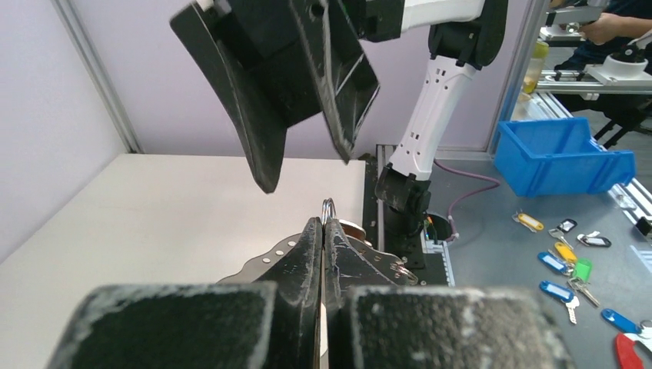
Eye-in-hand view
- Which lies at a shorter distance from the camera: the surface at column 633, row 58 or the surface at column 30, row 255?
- The surface at column 30, row 255
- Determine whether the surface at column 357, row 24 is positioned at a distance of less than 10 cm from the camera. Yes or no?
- No
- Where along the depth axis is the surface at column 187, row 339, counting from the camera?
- 3 cm
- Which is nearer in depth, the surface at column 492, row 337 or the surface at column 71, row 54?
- The surface at column 492, row 337
